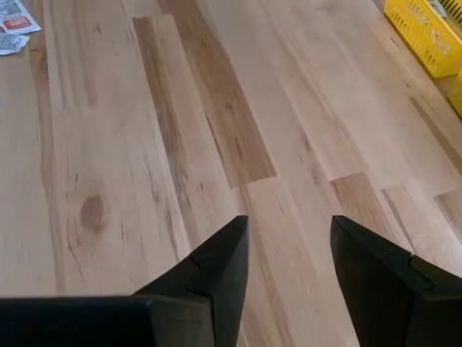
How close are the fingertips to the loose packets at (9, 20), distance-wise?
The gap is 39.4 centimeters.
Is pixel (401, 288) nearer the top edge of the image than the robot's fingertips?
No.
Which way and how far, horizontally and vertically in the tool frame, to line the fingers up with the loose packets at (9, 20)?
Move 28.0 centimeters to the left and 9.3 centimeters up.
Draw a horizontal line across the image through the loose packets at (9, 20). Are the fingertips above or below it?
In the image, the fingertips are below the loose packets at (9, 20).
